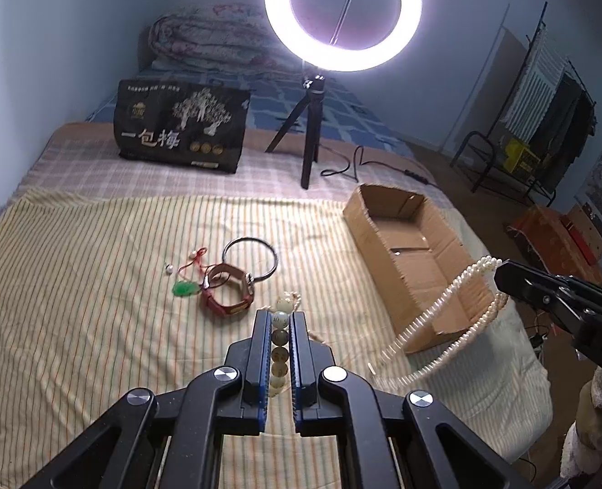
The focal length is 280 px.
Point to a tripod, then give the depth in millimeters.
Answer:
(313, 97), 441 millimeters

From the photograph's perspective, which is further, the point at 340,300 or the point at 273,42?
the point at 273,42

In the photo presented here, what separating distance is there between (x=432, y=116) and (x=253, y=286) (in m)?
2.19

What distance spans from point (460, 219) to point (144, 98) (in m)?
0.71

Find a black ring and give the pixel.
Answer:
[251,257]

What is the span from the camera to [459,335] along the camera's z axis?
31.6cm

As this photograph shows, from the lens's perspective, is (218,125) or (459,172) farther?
(459,172)

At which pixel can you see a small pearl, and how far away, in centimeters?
(169,269), 30.3 centimeters

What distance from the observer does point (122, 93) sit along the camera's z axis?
0.35 meters

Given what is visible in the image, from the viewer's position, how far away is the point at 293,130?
716 millimetres

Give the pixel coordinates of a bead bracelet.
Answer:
[279,348]

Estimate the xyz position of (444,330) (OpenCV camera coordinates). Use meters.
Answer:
(0.211, 0.123, 0.357)

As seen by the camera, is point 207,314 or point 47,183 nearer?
point 207,314

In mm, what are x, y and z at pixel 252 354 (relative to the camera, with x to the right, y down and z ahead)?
(-16, 37, 88)

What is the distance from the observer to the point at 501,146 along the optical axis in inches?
70.39

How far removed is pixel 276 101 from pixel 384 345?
835mm

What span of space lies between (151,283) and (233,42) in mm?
1059

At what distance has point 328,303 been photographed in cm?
34.1

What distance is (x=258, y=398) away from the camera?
72mm

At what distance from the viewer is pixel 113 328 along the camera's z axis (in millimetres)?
234

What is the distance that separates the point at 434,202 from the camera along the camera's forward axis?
2.060ft

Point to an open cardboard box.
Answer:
(408, 252)

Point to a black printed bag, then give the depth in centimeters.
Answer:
(182, 132), 41.0 centimeters
